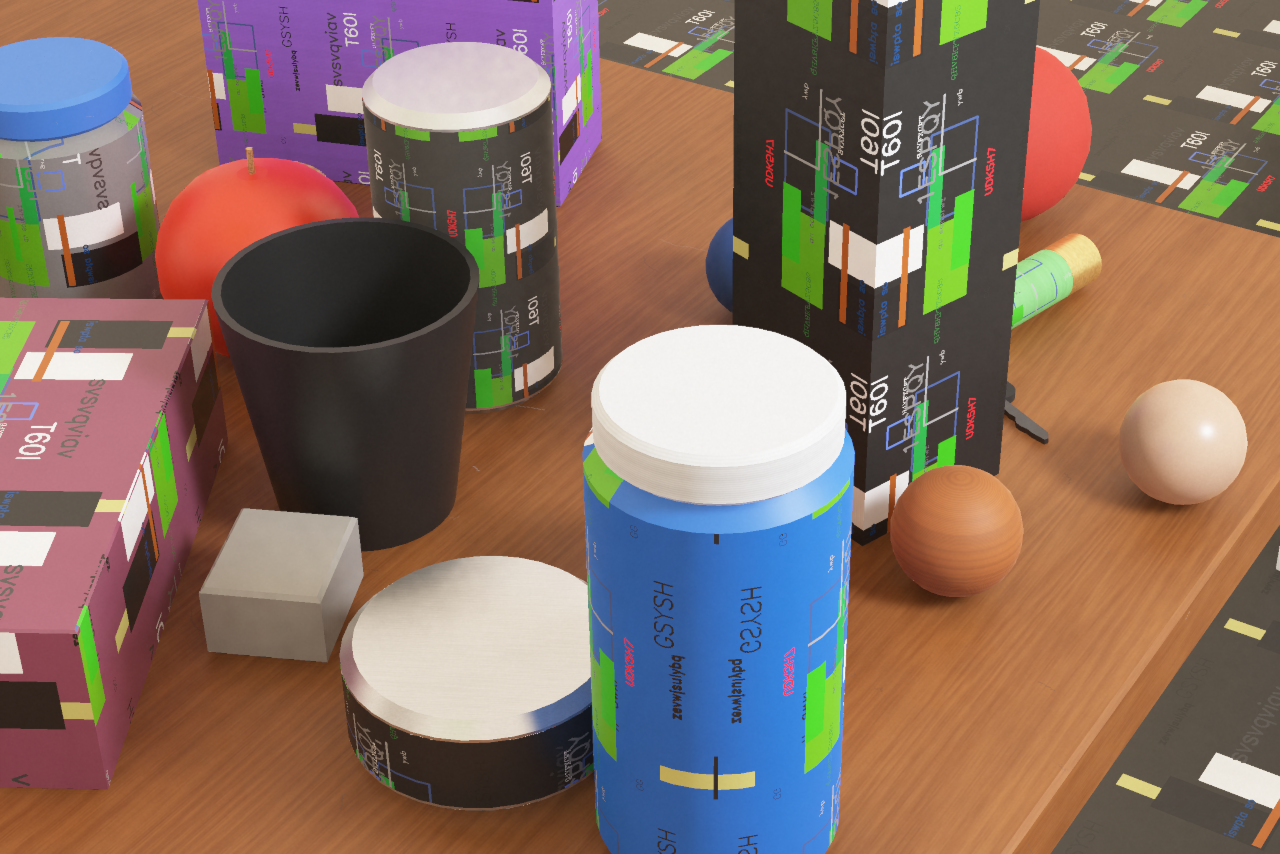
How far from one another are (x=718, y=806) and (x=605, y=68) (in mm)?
548

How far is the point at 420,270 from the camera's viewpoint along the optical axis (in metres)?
0.784

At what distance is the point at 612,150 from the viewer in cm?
101.5

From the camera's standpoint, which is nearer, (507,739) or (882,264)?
(507,739)

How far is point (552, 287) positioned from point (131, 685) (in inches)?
8.75

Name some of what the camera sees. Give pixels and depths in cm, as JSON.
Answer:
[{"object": "can", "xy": [479, 192], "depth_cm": 78.7}]

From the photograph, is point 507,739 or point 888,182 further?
point 888,182

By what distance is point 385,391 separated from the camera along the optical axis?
72.8 cm

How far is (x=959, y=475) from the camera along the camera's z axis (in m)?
0.730

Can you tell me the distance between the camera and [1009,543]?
28.60 inches

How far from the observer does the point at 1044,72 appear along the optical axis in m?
0.915

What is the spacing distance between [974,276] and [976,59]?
79mm

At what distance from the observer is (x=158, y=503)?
0.731 meters

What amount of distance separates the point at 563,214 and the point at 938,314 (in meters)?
0.266

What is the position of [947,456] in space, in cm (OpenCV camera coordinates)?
(10.5, 1.0, 77.9)

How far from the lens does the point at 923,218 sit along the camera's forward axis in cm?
71.4

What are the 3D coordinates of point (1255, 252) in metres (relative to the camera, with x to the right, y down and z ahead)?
(0.250, -0.071, 0.931)

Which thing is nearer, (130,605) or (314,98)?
(130,605)
